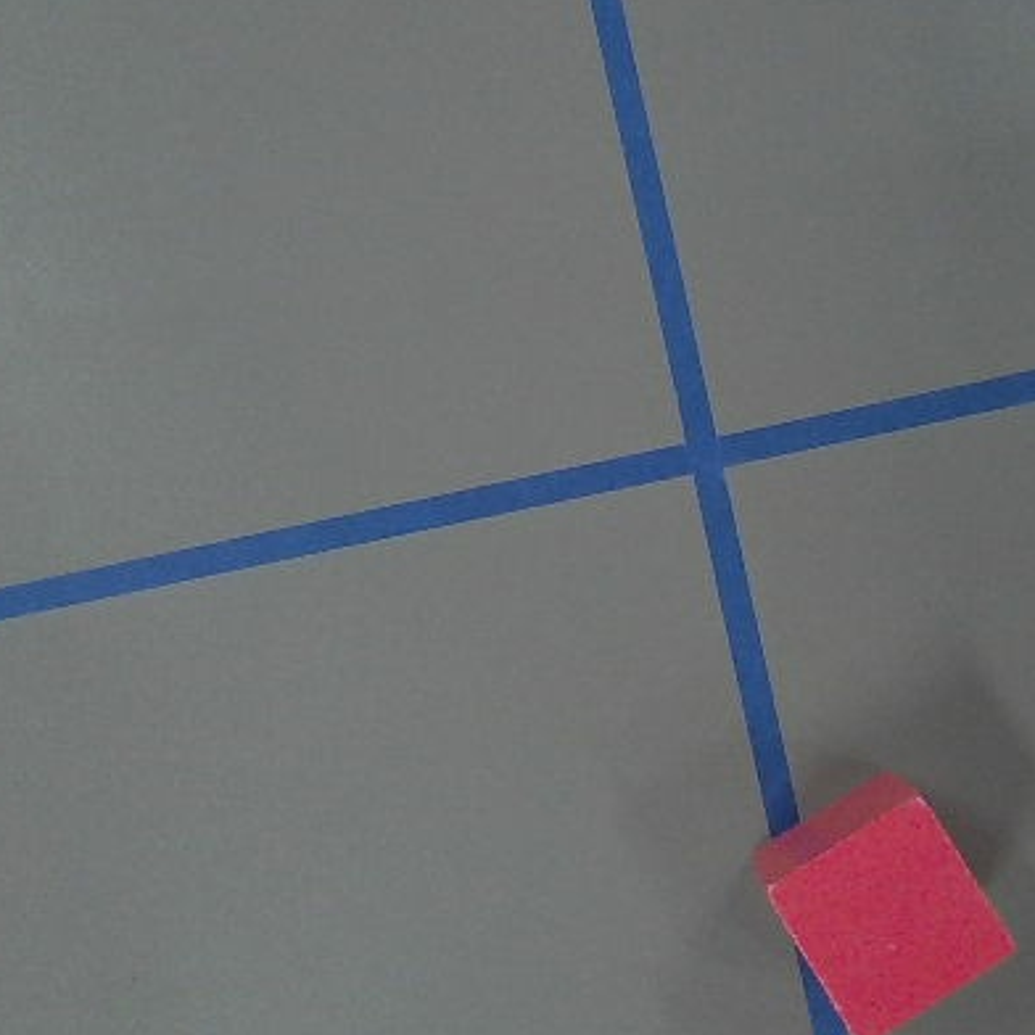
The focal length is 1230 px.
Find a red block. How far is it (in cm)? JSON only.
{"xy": [883, 906], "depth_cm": 34.0}
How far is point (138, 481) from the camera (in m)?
0.392
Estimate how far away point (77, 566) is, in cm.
39.1
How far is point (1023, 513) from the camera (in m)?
0.390
